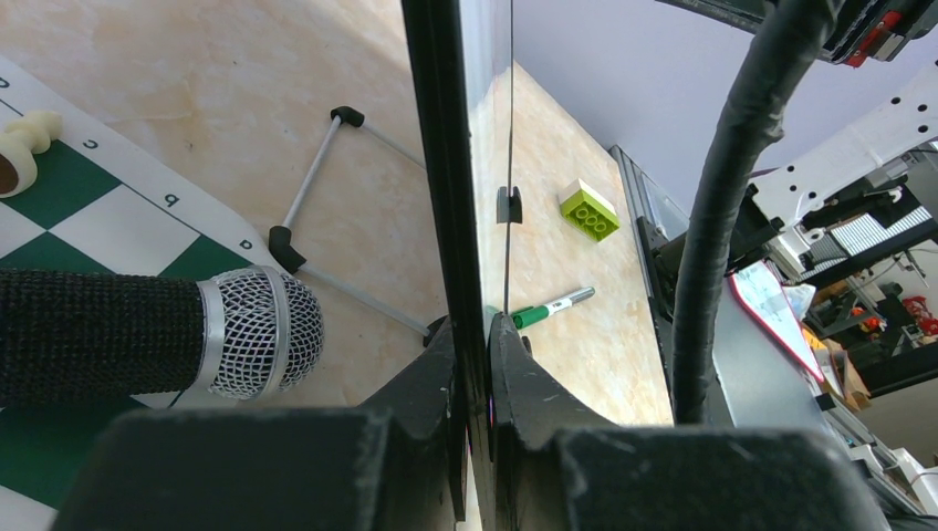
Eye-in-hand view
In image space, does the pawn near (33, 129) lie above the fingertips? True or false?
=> True.
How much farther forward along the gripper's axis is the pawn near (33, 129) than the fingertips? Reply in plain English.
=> The forward offset of the pawn near (33, 129) from the gripper's fingertips along the gripper's axis is 74 millimetres.
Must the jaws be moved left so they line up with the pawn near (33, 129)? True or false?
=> true
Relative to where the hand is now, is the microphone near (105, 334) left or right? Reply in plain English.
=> Compared with the jaws, the microphone near (105, 334) is off to the left.
